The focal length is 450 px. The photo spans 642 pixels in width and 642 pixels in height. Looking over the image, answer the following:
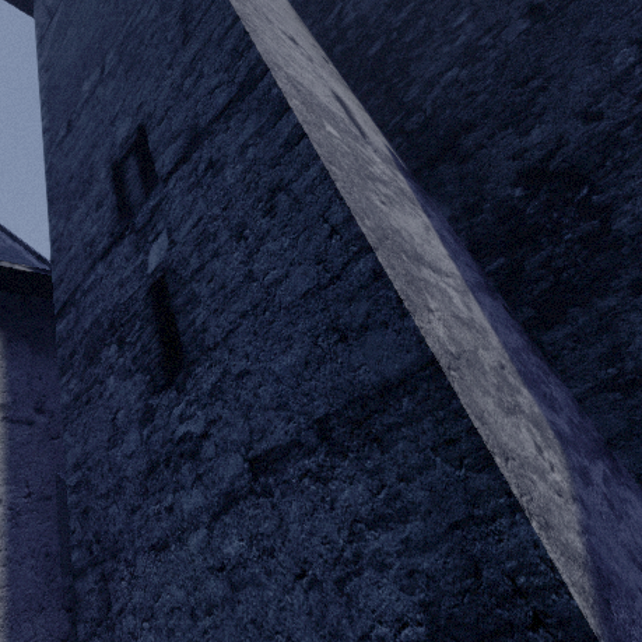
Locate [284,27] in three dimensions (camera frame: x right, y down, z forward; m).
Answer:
(-0.40, -3.23, 4.67)

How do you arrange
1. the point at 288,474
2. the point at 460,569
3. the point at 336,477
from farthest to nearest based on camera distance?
the point at 288,474 → the point at 336,477 → the point at 460,569

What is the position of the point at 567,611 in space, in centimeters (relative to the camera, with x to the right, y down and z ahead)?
(78, 93, 157)

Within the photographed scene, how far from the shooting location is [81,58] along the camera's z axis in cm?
532

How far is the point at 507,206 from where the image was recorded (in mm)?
4287

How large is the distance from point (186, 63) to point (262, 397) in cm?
297

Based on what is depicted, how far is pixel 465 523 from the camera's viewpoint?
1.79 metres

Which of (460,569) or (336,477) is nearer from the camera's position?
(460,569)

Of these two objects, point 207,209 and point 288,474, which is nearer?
point 288,474

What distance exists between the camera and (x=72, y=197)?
4.76 meters

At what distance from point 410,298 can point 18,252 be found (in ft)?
20.3

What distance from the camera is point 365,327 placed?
2.17m

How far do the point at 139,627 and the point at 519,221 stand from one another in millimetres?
4322

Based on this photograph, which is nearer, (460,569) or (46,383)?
(460,569)

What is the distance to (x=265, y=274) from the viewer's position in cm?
266

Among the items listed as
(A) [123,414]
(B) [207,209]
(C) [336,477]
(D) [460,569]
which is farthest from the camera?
(A) [123,414]

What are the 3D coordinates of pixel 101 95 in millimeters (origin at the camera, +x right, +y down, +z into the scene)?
(-2475, -2538, 4703)

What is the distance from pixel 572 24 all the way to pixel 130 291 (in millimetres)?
4662

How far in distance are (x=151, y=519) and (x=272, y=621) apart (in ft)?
3.74

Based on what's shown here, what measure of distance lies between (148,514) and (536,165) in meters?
4.30

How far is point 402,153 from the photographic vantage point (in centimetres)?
509

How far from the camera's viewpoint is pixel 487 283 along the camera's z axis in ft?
13.5

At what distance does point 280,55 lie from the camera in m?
3.51
